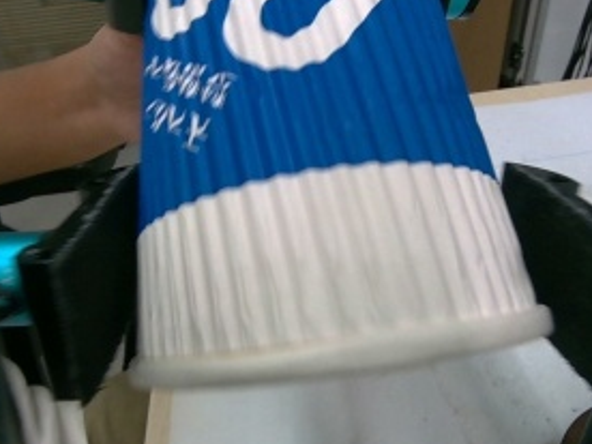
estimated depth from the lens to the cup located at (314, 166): 8.3 cm
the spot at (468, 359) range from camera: 25.5 cm
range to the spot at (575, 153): 43.4 cm
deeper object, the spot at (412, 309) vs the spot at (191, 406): The spot at (191, 406)
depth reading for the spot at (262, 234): 8.3 cm
